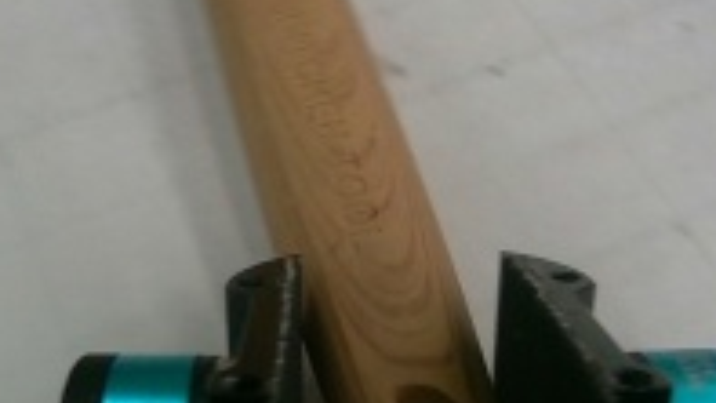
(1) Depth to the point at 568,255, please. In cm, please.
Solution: around 12 cm
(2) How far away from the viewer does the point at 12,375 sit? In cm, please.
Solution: around 11 cm
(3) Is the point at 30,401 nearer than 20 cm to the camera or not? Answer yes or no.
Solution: yes
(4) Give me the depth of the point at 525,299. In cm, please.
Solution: around 9 cm
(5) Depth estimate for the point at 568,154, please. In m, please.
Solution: around 0.14 m
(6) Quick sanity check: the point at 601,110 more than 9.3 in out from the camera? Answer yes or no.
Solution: no
